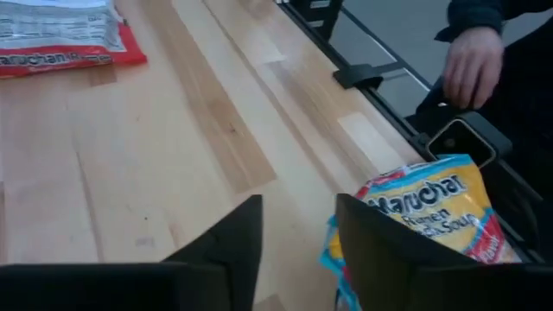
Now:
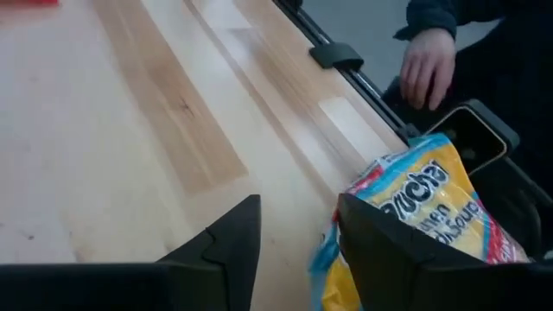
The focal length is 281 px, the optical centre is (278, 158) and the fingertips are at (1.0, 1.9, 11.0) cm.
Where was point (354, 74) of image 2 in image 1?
[373, 91]
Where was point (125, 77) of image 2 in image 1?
[193, 112]
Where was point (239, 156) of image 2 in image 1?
[271, 165]
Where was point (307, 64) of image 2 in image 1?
[330, 86]
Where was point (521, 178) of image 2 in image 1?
[513, 179]
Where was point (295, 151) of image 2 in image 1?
[314, 160]
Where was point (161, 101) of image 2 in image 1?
[216, 128]
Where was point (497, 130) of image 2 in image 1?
[486, 138]
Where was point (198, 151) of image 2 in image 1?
[241, 162]
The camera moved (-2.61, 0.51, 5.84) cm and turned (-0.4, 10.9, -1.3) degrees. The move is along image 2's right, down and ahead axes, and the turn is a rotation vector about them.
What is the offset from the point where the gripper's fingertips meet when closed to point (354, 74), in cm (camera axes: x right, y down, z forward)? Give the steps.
Same point in image 1: (373, 91)
Lens distortion: small
With the camera's turn undone = (373, 91) rotated by (0.4, -10.9, 1.3) degrees = (318, 93)
Parallax in x = 318 - 354 = -36 px
Pixels from centre = 318 - 278 = 40 px
Depth = (focal length · move right - pixels from centre · move ahead) / parallax = (281 · (-2.61) - 40 · 5.84) / (-36) = (-733.41 - 233.6) / (-36) = -967.01 / (-36) = 26.9 cm
Right of the camera = (x - centre x) · depth / focal length = (354 - 278) · 26.9 / 281 = 7.3 cm
Down from the camera = (y - centre y) · depth / focal length = (74 - 158) · 26.9 / 281 = -8.0 cm
From the fingertips = (right, down, depth) - fingertips = (7.3, -8.0, 26.9) - (1.0, 1.9, 11.0) = (6.3, -9.9, 15.9) cm
Between the fingers? no
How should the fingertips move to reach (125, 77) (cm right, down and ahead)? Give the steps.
Same point in image 1: (193, 112)
Lens distortion: small
With the camera's turn undone = (193, 112) rotated by (0.4, -10.9, 1.3) degrees = (131, 103)
Parallax in y = 103 - 77 = 26 px
Pixels from centre = 103 - 158 = -55 px
Depth = (focal length · move down - pixels from centre · move ahead) / parallax = (281 · 0.51 - (-55) · 5.84) / 26 = (143.31 - (-321.2)) / 26 = 464.51 / 26 = 17.9 cm
Right of the camera = (x - centre x) · depth / focal length = (125 - 278) · 17.9 / 281 = -9.7 cm
Down from the camera = (y - centre y) · depth / focal length = (77 - 158) · 17.9 / 281 = -5.2 cm
From the fingertips = (right, down, depth) - fingertips = (-9.7, -5.2, 17.9) - (1.0, 1.9, 11.0) = (-10.7, -7.1, 6.9) cm
Between the fingers? no
